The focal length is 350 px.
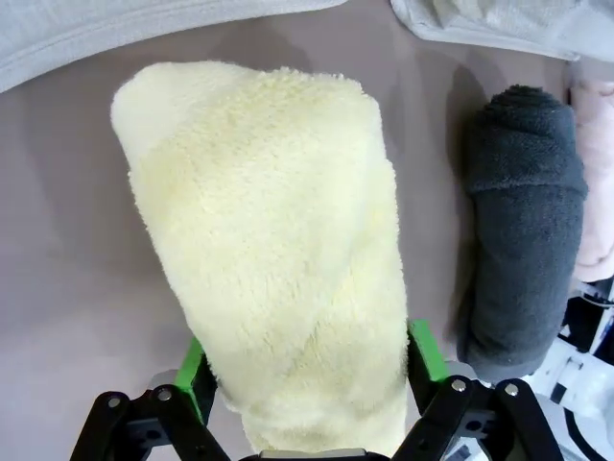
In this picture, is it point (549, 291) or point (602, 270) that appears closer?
point (549, 291)

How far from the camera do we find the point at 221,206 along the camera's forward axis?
80mm

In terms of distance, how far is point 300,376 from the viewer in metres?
0.099

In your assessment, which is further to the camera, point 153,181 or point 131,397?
point 131,397

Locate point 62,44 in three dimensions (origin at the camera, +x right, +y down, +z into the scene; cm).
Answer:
(-8.0, -6.3, 8.1)

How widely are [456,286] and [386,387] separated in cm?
15.0

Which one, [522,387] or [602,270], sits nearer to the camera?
[522,387]

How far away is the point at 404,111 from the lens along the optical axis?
0.576ft

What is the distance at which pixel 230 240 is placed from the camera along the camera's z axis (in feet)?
0.273

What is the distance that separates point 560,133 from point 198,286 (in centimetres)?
19.7

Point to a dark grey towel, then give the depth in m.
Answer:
(523, 240), 0.173 m

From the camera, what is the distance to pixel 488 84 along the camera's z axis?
20.4cm

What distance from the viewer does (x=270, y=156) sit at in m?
0.079

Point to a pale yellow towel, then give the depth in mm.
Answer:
(278,250), 86 mm

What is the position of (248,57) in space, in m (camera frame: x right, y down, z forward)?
(-0.024, -0.075, 0.132)

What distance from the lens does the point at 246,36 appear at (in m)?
0.128

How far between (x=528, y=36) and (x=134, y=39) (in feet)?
0.639

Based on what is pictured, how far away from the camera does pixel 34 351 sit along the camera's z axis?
0.116 m

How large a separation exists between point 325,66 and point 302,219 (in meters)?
0.099
